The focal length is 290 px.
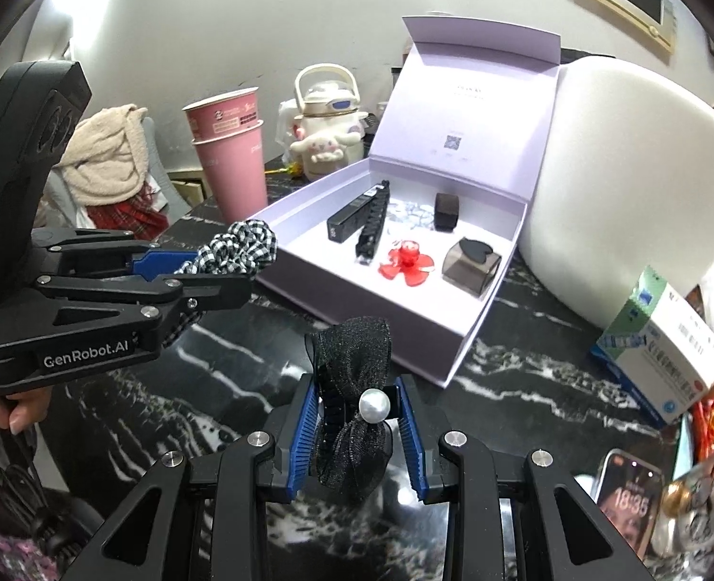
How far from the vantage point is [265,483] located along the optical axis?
5.9cm

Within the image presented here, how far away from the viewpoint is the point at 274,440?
0.239 feet

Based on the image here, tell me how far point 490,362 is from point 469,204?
20.4 centimetres

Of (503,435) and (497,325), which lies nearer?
(503,435)

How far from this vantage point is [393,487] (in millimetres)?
147

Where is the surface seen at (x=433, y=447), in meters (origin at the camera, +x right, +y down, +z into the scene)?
(0.021, 0.043, 0.070)

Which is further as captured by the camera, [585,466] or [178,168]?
[178,168]

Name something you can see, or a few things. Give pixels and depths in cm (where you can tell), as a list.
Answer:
- pearl (375, 406): 8.5 cm
- phone (625, 499)

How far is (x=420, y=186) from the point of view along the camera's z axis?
358 millimetres

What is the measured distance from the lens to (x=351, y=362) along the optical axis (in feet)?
0.310

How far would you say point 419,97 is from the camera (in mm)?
335

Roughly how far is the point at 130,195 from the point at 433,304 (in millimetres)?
948

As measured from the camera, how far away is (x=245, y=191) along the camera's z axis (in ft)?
1.024

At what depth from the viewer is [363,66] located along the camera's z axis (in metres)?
0.502

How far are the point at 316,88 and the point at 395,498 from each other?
48.0 centimetres

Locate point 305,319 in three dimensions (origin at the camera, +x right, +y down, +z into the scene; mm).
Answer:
(-44, 25, 248)

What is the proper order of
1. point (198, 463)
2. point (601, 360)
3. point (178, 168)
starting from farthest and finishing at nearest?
point (178, 168)
point (601, 360)
point (198, 463)

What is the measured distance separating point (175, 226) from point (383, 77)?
502mm
